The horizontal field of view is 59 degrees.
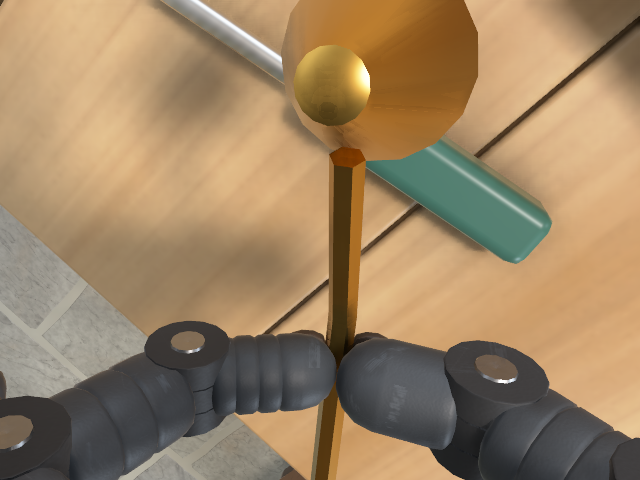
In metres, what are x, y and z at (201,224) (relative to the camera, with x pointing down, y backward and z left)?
(-0.007, -0.250, 0.052)

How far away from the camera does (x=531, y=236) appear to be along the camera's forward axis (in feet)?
0.670

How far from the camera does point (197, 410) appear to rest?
107mm

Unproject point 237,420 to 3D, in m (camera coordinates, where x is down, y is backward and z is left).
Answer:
(0.400, -1.263, 0.183)

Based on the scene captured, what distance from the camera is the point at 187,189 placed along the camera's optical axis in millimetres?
245

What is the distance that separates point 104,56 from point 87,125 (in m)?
0.031

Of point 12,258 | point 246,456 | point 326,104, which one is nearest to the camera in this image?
point 326,104

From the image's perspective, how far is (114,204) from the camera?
25.4 centimetres

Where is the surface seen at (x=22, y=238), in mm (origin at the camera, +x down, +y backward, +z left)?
(-3, -1176, 614)

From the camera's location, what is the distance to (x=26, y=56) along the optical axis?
0.771 ft

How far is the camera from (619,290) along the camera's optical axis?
0.231 meters

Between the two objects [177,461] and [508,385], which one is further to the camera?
[177,461]

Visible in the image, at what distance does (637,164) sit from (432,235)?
0.262 feet

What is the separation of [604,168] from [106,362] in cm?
123.2

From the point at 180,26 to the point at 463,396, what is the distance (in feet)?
0.593

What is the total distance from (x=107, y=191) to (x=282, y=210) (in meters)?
0.079

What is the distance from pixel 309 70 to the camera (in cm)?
7.1

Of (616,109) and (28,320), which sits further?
(28,320)

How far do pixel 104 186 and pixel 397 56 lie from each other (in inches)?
8.05

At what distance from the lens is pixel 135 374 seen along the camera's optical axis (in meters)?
0.098

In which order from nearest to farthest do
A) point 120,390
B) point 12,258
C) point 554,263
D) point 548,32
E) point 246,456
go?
point 120,390, point 548,32, point 554,263, point 12,258, point 246,456

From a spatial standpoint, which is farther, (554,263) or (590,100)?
(554,263)

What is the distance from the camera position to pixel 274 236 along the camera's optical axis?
0.247 m
